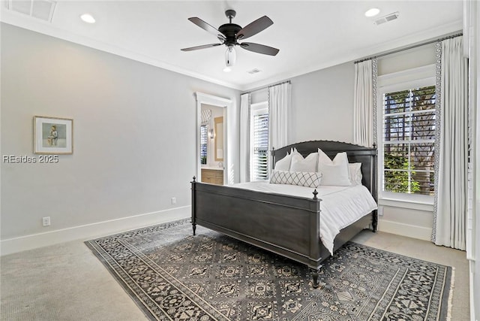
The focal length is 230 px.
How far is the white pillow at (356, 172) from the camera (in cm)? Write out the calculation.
Opposite edges: (354, 162), (356, 185)
True span ≈ 35.7 cm
Apparent span = √((356 − 354)² + (185 − 162)²) = 23 px
Depth = focal length × true span / apparent span = 230 × 35.7 / 23 = 357.0 cm
